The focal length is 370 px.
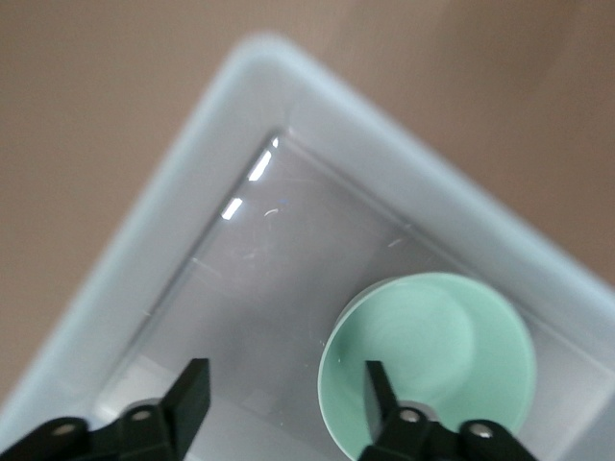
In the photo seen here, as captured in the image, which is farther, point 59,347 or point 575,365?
point 575,365

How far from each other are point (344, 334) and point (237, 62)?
7.07 inches

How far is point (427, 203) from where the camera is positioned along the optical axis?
184 mm

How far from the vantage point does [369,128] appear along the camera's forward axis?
0.13 meters

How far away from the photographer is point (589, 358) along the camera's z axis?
0.838 ft

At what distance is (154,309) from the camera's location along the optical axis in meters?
0.24

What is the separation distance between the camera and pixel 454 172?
0.24 meters

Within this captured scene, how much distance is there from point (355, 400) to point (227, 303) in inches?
4.22

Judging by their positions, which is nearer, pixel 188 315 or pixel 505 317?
pixel 505 317

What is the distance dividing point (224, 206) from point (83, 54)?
0.12 meters

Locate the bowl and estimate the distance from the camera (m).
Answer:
[437,355], 0.250 m

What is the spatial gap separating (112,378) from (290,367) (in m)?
0.12

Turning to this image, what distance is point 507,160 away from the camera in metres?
0.24

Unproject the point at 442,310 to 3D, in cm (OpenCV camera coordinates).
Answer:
(8.6, 4.9, 24.1)

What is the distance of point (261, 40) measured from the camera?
22.4cm

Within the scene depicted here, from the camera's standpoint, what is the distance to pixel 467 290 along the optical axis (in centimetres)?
20.6

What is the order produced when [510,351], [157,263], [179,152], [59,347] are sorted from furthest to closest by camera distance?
[510,351]
[157,263]
[59,347]
[179,152]

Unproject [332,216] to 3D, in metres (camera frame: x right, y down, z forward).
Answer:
(0.014, -0.011, 0.235)
